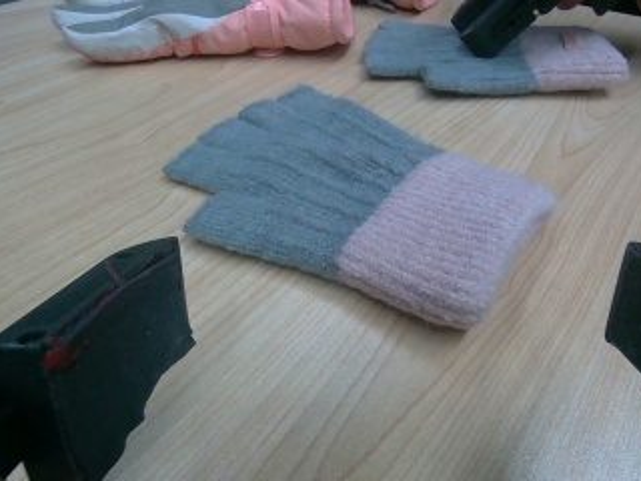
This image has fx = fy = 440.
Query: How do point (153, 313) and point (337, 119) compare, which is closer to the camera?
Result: point (153, 313)
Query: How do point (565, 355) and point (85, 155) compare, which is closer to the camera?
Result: point (565, 355)
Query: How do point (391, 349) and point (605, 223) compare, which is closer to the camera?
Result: point (391, 349)
